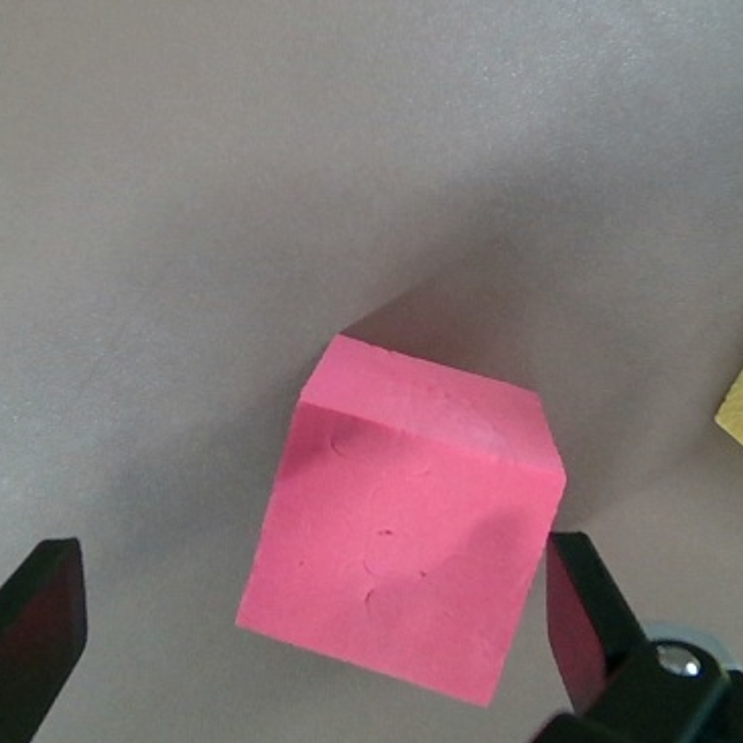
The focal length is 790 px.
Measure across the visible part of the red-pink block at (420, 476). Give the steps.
True size ≈ 7.7 cm
Endpoints: (359, 665), (455, 370)
Apparent size = √((455 - 359)² + (665 - 370)²) = 310 px
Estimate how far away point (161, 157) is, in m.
0.23
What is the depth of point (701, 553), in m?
0.23
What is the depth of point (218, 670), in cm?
24.9
